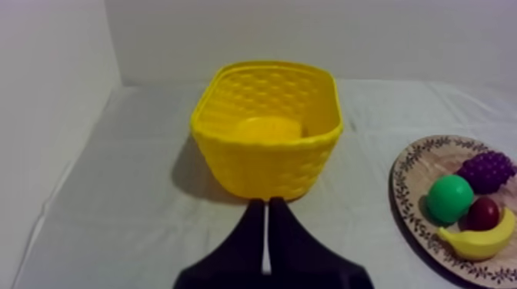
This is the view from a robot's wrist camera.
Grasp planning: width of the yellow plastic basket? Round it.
0.18 m

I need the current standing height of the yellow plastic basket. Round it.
0.12 m

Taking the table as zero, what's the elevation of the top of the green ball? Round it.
0.06 m

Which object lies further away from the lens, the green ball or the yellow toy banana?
the green ball

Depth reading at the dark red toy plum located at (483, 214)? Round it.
0.31 m

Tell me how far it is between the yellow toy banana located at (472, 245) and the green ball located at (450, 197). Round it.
0.07 m

